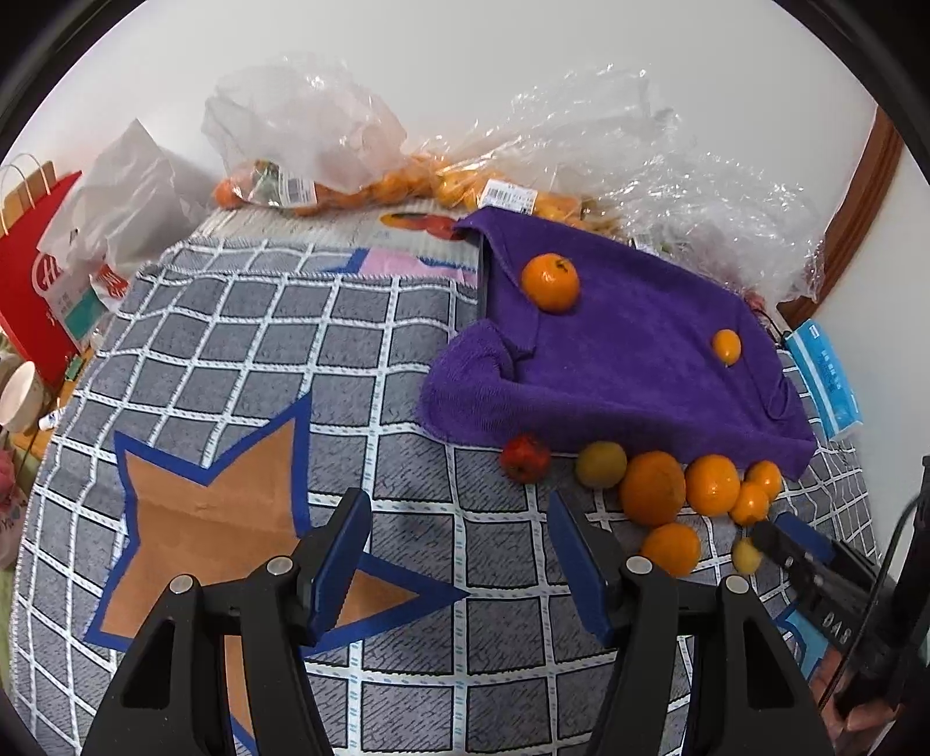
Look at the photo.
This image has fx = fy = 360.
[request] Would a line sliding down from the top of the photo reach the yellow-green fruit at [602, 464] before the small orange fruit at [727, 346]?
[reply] no
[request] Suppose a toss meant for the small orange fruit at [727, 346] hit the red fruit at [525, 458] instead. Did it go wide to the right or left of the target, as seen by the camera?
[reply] left
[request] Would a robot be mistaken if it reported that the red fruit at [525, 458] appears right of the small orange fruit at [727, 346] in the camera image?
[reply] yes
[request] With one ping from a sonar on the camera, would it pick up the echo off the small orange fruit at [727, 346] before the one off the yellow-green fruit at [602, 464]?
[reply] no
